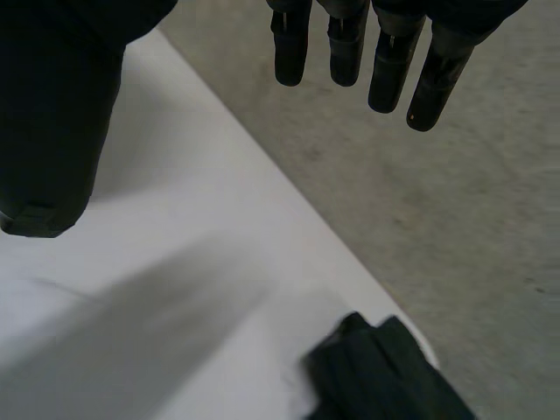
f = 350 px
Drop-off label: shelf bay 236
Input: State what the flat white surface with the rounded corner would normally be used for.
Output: It looks like a tabletop, which is normally used for putting things on.
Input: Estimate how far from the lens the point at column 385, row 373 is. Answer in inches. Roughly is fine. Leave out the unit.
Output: 12
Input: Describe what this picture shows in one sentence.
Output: Black robotic fingers hang over a white surface with a rounded corner, with a blurry dark object near its edge and a grey-brown floor beyond.
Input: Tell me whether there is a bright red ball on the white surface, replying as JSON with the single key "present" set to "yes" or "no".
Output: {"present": "no"}
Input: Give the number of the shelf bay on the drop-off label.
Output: The drop-off label says shelf bay 236.
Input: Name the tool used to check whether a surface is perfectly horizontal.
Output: A spirit level
